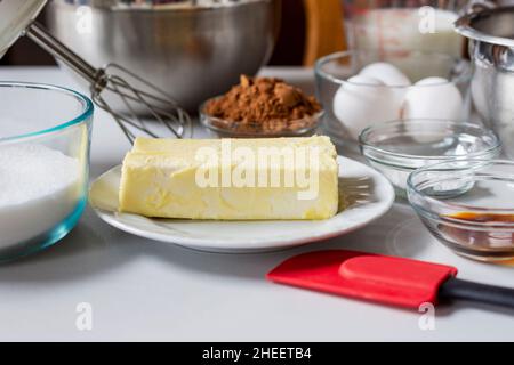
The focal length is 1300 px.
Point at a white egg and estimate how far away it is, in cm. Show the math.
Position in the image: (364, 104)
Edge pixels: (334, 110), (402, 97)
Span in pixels = √((402 - 334)² + (110 - 97)²) = 69 px
Physical span ≈ 5.0 cm
Depth = focal length × physical span / span in pixels = 1300 × 5.0 / 69 = 94.2 cm
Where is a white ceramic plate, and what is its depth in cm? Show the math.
Position in the image: (254, 234)
Edge pixels: (107, 222), (391, 204)
Span in pixels = √((391 - 107)² + (222 - 204)²) = 285 px
Physical span ≈ 17.0 cm
Depth = focal length × physical span / span in pixels = 1300 × 17.0 / 285 = 77.5 cm
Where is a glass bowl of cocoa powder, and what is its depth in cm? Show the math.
Position in the image: (262, 110)
Edge pixels: (200, 111), (321, 110)
Span in pixels = √((321 - 200)² + (111 - 110)²) = 121 px
Physical span ≈ 8.6 cm
Depth = focal length × physical span / span in pixels = 1300 × 8.6 / 121 = 92.4 cm
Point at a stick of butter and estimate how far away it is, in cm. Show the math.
Position in the image: (232, 179)
Edge pixels: (122, 179), (337, 179)
Span in pixels = 337 - 122 = 215 px
Physical span ≈ 12.9 cm
Depth = focal length × physical span / span in pixels = 1300 × 12.9 / 215 = 78.0 cm
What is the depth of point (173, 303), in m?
0.729
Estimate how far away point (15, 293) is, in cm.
73.7
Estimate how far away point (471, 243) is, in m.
0.759
